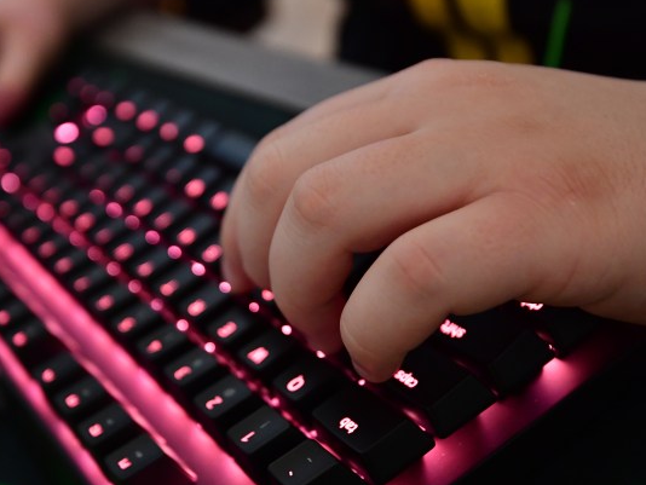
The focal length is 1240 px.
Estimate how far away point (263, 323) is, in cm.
29.3
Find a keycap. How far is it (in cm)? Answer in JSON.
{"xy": [371, 433], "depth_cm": 25.4}
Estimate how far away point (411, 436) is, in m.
0.25
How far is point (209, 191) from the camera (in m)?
0.34
